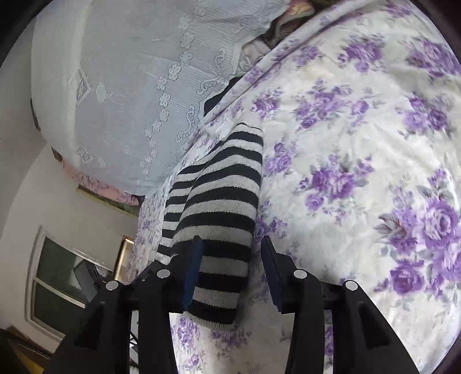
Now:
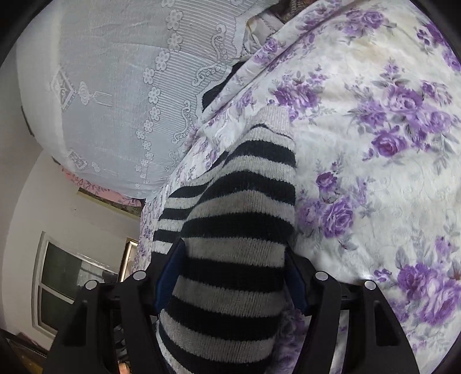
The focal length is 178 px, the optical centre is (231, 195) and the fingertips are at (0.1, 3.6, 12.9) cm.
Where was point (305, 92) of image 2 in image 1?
[271, 101]
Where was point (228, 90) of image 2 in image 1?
[226, 100]
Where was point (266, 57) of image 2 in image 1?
[252, 78]
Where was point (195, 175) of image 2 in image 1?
[198, 159]
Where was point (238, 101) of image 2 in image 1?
[233, 108]
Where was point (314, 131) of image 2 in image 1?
[274, 123]
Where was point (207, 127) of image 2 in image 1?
[209, 127]
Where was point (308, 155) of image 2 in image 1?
[270, 137]
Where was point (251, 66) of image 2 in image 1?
[242, 84]
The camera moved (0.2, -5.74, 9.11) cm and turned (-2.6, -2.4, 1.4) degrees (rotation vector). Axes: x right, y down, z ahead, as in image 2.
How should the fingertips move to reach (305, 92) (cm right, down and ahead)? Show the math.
Match in image 1: (271, 101)
Lens distortion: too large to triangulate
Estimated depth ~ 11.3 cm
Right of the camera ~ 5.7 cm
Down from the camera ~ -8.0 cm
Offset = (right, down, depth) - fingertips = (5.7, -8.0, 11.3) - (0.1, 3.6, 12.9) = (5.6, -11.6, -1.6) cm
Between the fingers? no
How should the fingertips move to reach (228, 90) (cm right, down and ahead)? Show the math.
Match in image 1: (226, 100)
Lens distortion: too large to triangulate
Estimated depth ~ 23.1 cm
Right of the camera ~ -0.5 cm
Down from the camera ~ -15.6 cm
Offset = (right, down, depth) - fingertips = (-0.5, -15.6, 23.1) - (0.1, 3.6, 12.9) = (-0.6, -19.2, 10.2) cm
Between the fingers? no
